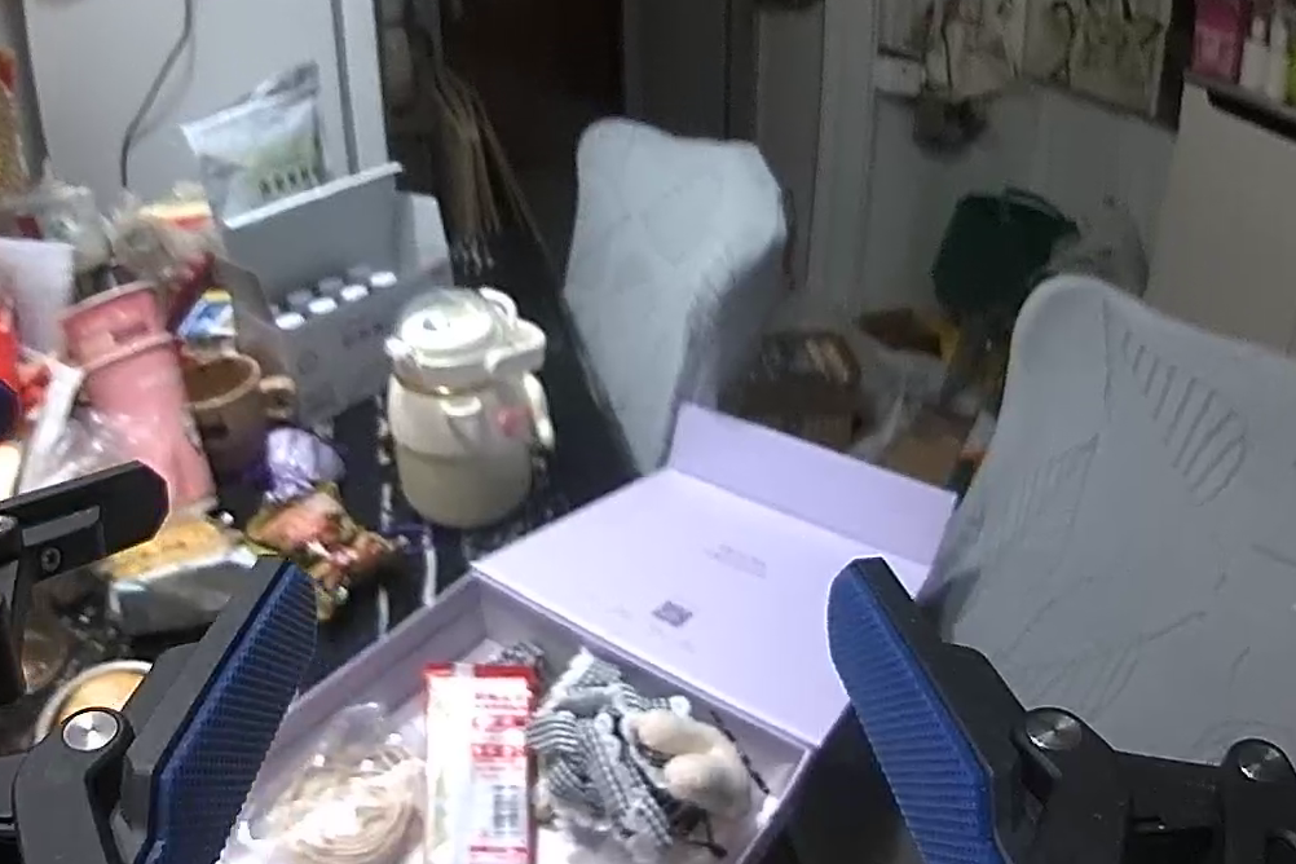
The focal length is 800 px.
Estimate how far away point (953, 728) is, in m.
0.078
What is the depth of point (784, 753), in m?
0.336
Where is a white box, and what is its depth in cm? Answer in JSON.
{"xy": [746, 843], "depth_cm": 29.1}
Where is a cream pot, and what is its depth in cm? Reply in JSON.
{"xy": [458, 421], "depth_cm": 51.4}
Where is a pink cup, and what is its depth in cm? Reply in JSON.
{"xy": [136, 369], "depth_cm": 51.7}
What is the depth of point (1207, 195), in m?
1.152
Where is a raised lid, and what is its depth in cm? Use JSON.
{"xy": [718, 523], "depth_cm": 54.0}
